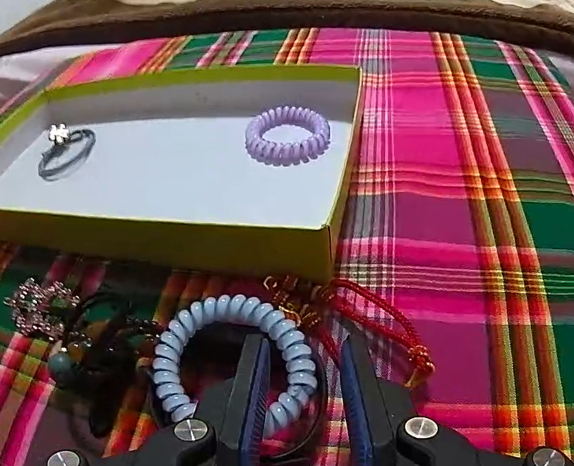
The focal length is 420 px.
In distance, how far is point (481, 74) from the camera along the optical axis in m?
0.30

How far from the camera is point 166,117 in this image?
0.30m

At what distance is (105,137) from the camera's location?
293 mm

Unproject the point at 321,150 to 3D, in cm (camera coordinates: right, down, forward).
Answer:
(2.0, -4.8, 24.3)

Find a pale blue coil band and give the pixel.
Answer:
(229, 353)

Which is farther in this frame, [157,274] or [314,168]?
[314,168]

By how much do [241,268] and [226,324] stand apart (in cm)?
3.8

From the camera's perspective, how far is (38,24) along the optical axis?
0.69 metres

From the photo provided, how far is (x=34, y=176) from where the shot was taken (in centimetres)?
27.1

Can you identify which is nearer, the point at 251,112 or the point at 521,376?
the point at 521,376

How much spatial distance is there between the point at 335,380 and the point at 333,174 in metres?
0.12

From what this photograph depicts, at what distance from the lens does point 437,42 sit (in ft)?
1.16

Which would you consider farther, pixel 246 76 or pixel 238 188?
pixel 246 76

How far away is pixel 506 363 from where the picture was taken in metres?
0.14

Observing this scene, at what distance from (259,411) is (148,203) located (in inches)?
6.58

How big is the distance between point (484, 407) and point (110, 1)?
3.198 ft

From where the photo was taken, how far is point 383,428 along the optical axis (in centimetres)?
7.9

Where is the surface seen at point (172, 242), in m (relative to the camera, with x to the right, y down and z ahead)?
(-0.050, 0.004, 0.178)
